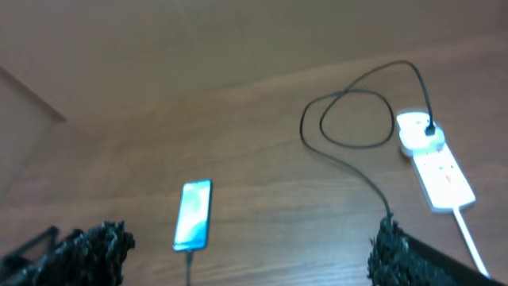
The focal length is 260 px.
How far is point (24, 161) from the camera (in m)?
0.927
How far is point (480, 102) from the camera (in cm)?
53.0
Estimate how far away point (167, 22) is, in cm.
69.3
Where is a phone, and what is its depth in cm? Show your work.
Location: (191, 233)
Endpoints: (189, 251), (196, 181)
Span in the image = √((196 - 189)² + (251 - 181)²) = 70 px
Real span ≈ 15.9 cm
Distance from the camera = focal length · real span / span in the image = 260 · 15.9 / 70 = 59.1 cm
